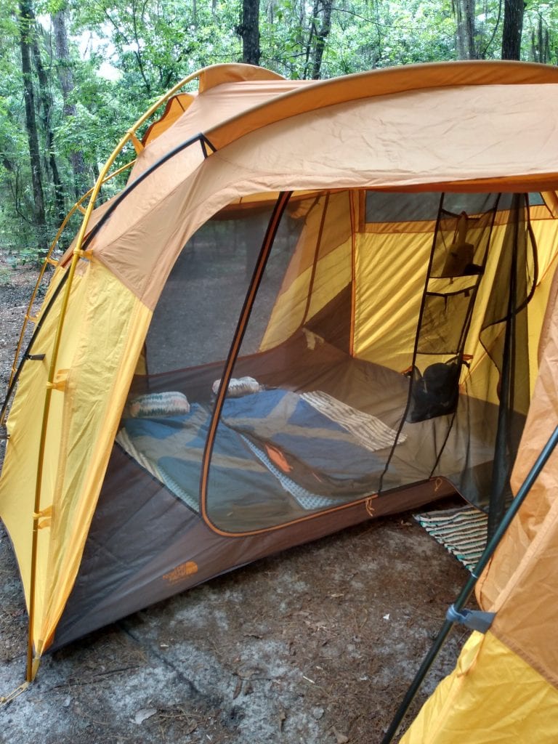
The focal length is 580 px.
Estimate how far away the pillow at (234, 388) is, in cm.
280.9
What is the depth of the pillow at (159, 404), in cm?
267.6
